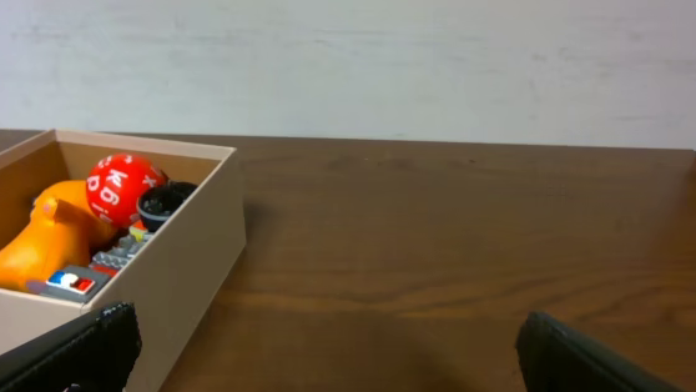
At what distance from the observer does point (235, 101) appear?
1.943 feet

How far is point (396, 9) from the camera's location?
1.747 feet

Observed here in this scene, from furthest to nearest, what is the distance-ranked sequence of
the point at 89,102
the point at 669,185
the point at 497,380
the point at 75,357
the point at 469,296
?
the point at 89,102
the point at 669,185
the point at 469,296
the point at 497,380
the point at 75,357

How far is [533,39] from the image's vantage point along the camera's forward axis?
0.556m

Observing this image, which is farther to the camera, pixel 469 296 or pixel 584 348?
pixel 469 296

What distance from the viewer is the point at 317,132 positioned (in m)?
0.621

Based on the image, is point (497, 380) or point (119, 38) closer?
point (497, 380)

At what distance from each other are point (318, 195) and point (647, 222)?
0.365 meters

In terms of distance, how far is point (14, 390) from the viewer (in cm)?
6.0

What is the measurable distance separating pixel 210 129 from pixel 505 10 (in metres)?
0.449

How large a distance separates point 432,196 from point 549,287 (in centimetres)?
16.5

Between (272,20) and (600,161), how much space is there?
501 mm

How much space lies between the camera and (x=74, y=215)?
294 mm

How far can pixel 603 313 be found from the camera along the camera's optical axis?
33.9cm

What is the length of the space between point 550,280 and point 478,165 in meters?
0.226

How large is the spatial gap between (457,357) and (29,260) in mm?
305

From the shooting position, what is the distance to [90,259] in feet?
1.007

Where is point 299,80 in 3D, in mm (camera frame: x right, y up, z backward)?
(-70, 167, -579)

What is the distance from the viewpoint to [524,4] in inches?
21.00

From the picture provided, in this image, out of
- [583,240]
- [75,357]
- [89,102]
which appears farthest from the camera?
[89,102]

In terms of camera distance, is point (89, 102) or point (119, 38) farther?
point (89, 102)

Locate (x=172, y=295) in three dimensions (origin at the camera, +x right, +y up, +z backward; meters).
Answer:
(-0.113, -0.064, -0.255)

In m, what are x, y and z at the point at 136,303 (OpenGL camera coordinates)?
(-0.116, -0.059, -0.214)
